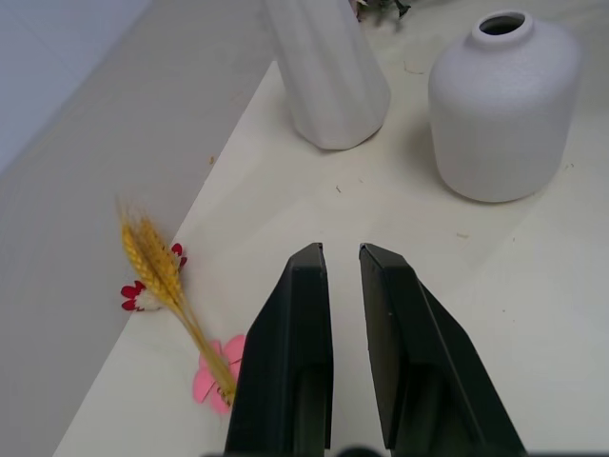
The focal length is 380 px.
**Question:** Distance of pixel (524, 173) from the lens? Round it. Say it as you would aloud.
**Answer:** Twenty-one centimetres

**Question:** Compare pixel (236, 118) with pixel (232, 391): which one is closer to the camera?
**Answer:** Pixel (232, 391)

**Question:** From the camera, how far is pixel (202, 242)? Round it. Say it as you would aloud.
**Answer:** Thirty-one centimetres

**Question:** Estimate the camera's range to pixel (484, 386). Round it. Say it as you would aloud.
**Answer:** Six centimetres

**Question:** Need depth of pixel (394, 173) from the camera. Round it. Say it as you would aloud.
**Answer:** Twenty-eight centimetres

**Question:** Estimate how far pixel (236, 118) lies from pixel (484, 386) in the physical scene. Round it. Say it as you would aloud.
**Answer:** Thirty-seven centimetres

